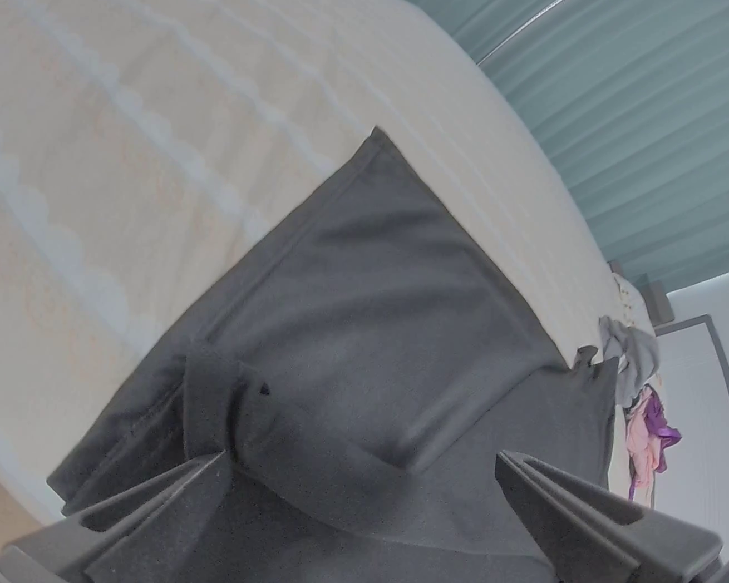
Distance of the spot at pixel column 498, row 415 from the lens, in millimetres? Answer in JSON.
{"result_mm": 201}

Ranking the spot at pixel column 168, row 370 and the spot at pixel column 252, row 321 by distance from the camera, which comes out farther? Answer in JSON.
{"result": "spot at pixel column 252, row 321"}

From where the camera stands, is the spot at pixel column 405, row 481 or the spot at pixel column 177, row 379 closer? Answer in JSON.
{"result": "spot at pixel column 177, row 379"}

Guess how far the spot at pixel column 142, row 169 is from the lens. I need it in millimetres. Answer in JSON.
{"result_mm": 117}

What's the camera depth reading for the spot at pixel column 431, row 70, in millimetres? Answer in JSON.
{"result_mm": 464}

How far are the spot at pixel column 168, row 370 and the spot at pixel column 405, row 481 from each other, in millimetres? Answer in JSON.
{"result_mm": 124}

